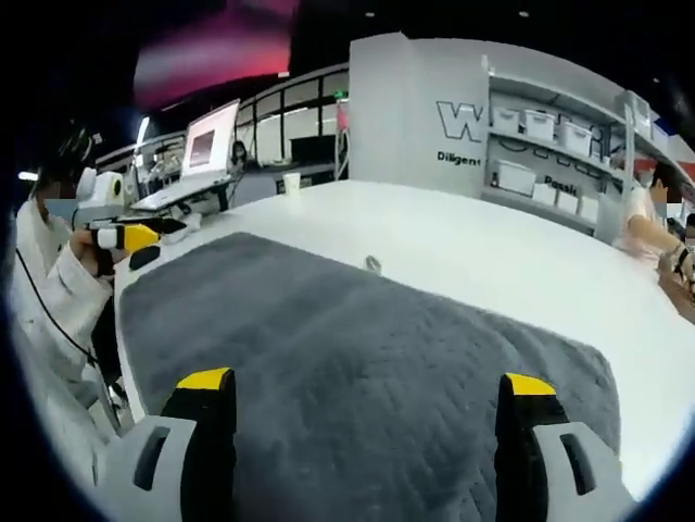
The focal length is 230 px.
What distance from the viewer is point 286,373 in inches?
7.27

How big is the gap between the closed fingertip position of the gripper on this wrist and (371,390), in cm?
6.6

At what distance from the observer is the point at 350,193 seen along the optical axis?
2.281 feet

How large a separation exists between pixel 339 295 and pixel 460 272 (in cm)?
19.1

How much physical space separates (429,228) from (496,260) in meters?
0.160

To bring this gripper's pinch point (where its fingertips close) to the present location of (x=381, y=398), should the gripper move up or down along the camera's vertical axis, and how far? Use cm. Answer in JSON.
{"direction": "down", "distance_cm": 5.1}

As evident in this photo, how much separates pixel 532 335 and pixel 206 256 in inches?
20.38

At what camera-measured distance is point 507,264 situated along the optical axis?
1.168 feet

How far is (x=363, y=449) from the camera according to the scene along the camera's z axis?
13.0cm

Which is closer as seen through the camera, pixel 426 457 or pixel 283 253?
pixel 426 457

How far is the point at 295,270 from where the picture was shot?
322 millimetres

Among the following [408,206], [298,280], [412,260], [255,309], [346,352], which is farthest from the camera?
[408,206]

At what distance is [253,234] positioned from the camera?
1.409 feet

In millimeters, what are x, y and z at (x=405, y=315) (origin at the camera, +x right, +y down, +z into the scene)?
(52, 52, 251)

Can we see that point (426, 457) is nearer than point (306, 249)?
Yes

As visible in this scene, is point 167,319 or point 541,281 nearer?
point 167,319

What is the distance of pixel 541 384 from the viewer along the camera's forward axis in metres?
0.073

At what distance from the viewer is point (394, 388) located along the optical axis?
0.176 m

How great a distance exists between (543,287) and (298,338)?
38.8cm

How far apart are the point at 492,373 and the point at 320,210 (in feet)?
1.629

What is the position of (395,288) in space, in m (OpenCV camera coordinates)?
(0.047, 0.024, 0.293)

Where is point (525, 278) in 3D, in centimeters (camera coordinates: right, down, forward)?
(28.5, 1.6, 32.0)

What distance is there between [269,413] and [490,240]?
0.492m

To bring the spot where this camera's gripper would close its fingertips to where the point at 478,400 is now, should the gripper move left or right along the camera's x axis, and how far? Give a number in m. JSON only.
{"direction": "right", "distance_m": 0.093}

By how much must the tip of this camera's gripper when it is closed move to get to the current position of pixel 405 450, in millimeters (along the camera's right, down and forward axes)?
(23, 78, 0)

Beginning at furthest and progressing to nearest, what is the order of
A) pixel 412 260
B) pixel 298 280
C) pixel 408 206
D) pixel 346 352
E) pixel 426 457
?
pixel 408 206, pixel 412 260, pixel 298 280, pixel 346 352, pixel 426 457

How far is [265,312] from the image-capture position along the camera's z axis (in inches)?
9.74
